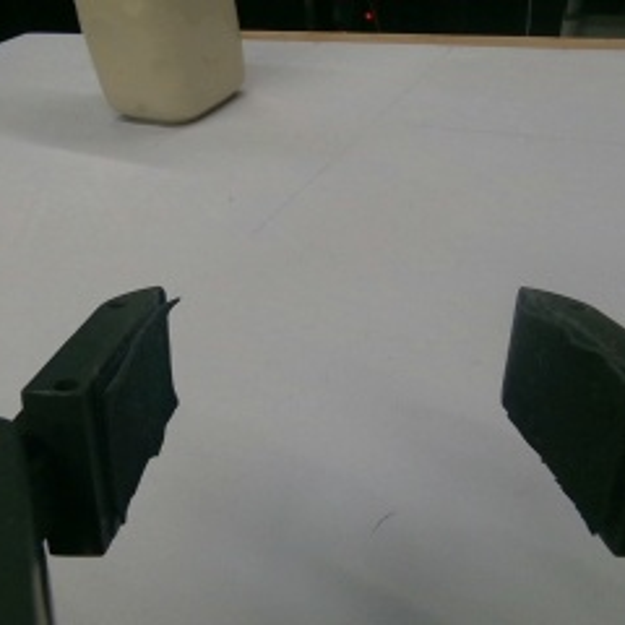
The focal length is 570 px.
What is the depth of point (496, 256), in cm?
22.3
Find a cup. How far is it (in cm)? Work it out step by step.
Pixel: (162, 53)
Edges: (95, 62), (243, 62)
Apparent size = 243 - 95 = 148 px
Actual size ≈ 9.6 cm
Depth = focal length * actual size / apparent size = 570 * 9.6 / 148 = 37.0 cm
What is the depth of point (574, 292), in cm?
20.2
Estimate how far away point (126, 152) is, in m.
0.347
